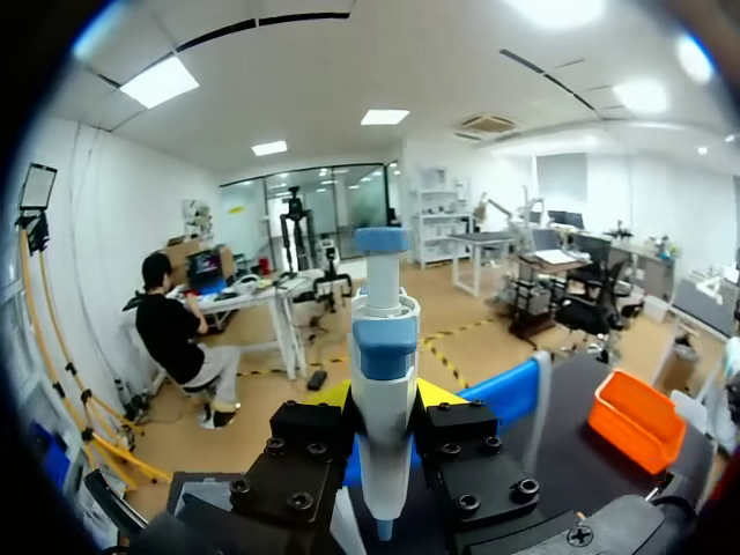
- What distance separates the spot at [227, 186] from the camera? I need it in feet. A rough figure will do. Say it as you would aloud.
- Fifteen feet
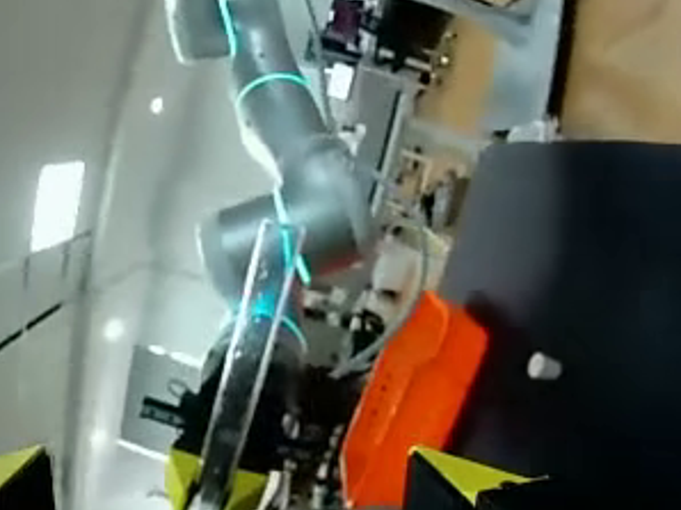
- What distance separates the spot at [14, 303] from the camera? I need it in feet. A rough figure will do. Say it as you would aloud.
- Nine feet
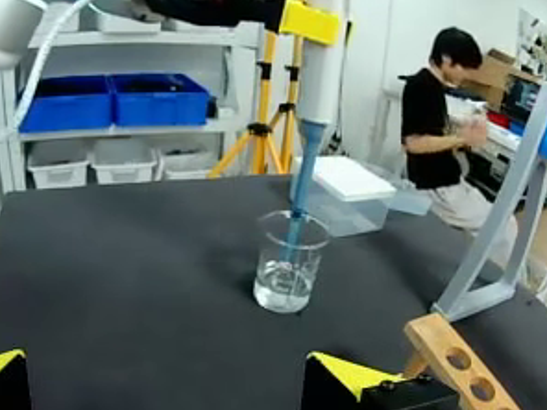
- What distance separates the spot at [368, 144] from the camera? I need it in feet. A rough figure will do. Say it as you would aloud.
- Ten feet
